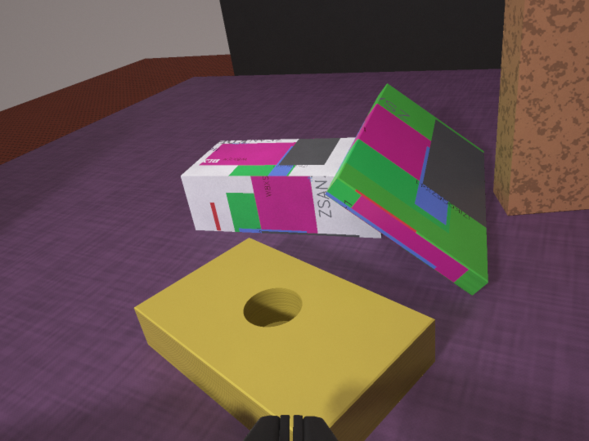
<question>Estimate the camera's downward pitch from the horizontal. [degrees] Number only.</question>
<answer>29</answer>
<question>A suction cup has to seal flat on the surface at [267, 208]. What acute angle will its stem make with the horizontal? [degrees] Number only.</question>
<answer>0</answer>
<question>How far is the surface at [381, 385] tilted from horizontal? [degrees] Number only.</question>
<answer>90</answer>
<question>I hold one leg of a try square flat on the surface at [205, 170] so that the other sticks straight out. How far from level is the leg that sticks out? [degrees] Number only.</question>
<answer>90</answer>
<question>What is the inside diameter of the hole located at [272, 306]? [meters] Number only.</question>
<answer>0.02</answer>
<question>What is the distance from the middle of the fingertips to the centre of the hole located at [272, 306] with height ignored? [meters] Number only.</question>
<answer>0.06</answer>
